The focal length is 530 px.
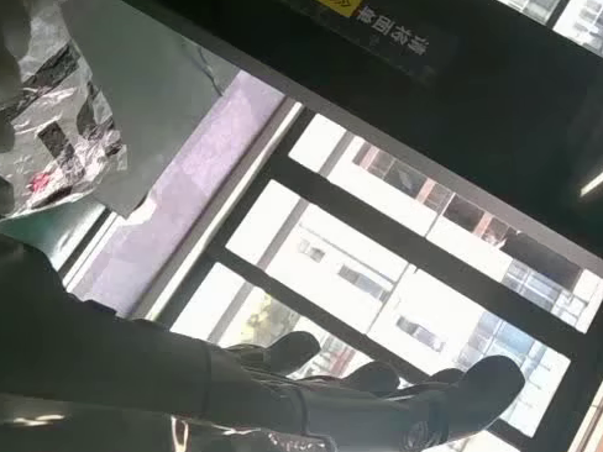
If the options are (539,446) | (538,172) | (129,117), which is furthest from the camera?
(539,446)

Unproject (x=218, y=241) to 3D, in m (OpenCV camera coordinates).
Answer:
(-0.403, 0.079, 2.739)

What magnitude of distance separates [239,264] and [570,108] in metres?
2.413

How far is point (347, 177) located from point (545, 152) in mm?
2431

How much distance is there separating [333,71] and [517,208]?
0.553 feet

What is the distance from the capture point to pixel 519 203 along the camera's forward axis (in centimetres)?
36.2

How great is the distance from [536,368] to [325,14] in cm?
247.9

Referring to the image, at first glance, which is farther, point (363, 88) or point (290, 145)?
point (290, 145)

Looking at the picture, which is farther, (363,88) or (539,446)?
(539,446)

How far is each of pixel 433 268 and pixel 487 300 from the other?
12.41 inches

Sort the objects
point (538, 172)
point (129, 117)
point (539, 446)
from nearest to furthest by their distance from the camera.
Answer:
point (538, 172) → point (129, 117) → point (539, 446)

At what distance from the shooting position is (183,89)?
728 mm

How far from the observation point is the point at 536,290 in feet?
8.333

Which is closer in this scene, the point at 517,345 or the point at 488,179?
the point at 488,179

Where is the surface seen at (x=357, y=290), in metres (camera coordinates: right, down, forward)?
(0.286, 0.324, 2.638)

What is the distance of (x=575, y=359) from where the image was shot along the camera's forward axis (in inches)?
95.09

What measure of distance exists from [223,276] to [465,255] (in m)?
1.218

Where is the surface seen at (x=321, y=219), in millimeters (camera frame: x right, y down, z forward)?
(113, -34, 2744)

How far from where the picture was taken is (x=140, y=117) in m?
0.680

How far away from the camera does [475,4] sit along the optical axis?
39.8cm

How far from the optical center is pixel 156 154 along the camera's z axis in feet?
2.468

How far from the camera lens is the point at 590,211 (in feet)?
1.165

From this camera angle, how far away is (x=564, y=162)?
364mm
